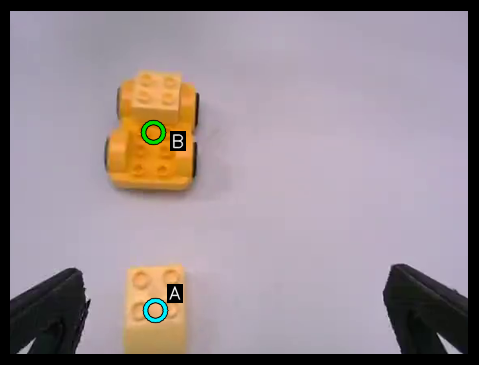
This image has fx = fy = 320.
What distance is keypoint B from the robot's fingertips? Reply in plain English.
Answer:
The gap between the jaw tips and keypoint B is about 157 millimeters.
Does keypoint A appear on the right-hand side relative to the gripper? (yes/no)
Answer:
No
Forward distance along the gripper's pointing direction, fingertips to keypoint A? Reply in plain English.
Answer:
The forward distance from the fingertips along the tool axis to keypoint A is 47 millimeters.
